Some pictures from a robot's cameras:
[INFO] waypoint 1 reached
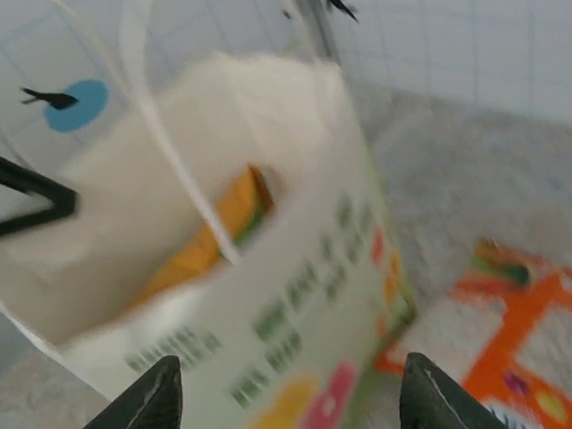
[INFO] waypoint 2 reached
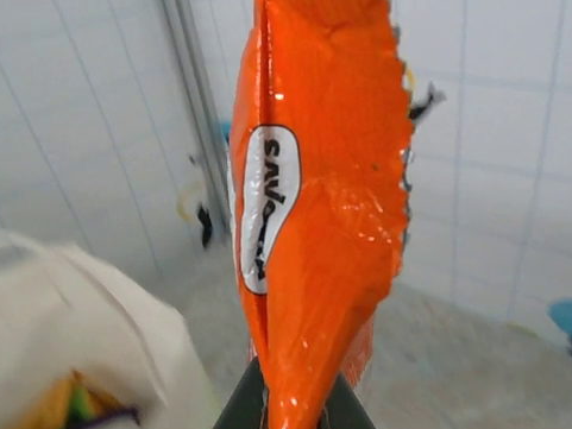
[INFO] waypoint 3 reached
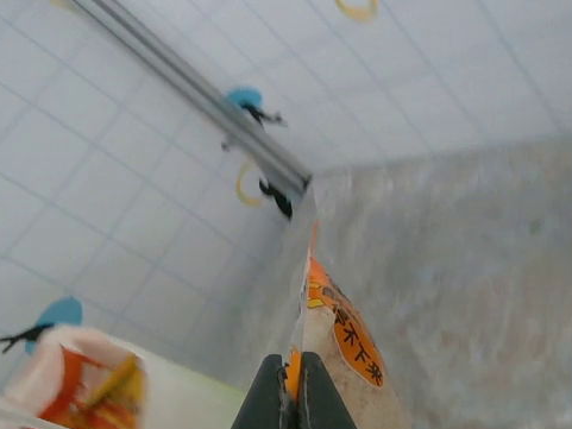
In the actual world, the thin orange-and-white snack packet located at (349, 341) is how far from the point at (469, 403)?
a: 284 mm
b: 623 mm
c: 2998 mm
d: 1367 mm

a

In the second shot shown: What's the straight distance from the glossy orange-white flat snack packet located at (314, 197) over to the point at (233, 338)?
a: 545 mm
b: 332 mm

a

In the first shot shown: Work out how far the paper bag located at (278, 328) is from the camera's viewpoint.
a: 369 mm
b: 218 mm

b

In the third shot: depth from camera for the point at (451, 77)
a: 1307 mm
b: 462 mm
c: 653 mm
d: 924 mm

b

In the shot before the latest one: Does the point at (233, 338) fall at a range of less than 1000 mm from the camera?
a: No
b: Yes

b

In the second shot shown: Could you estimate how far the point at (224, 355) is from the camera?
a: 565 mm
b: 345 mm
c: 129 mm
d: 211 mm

a

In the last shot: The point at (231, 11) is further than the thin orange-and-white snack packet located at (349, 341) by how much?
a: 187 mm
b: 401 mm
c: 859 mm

b

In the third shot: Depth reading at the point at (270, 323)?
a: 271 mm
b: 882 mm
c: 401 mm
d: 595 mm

d

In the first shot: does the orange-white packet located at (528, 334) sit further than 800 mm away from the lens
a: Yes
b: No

b

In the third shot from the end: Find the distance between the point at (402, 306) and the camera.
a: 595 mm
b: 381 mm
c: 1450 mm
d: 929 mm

b

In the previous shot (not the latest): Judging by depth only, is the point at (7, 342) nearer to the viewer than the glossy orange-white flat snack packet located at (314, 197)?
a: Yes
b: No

b

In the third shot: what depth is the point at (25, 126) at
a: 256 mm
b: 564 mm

b

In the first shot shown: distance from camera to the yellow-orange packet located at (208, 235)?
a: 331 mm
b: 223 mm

a

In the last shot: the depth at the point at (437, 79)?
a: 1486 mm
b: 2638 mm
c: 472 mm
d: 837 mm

c

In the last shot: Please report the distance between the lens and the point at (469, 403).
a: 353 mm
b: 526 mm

a

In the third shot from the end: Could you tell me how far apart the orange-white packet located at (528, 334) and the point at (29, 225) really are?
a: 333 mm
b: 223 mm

a

